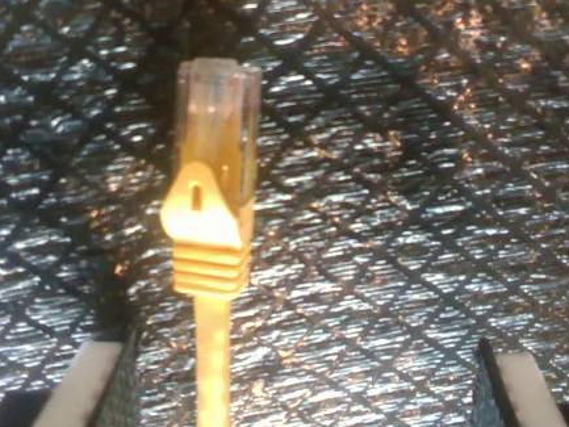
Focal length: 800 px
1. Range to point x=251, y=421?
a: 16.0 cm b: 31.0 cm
a: 16.0 cm
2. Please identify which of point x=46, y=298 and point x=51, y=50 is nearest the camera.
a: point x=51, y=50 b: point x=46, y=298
a: point x=51, y=50
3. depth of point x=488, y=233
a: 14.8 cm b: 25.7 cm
a: 14.8 cm
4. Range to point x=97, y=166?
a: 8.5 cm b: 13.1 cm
b: 13.1 cm
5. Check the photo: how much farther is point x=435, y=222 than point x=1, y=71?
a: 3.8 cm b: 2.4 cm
b: 2.4 cm
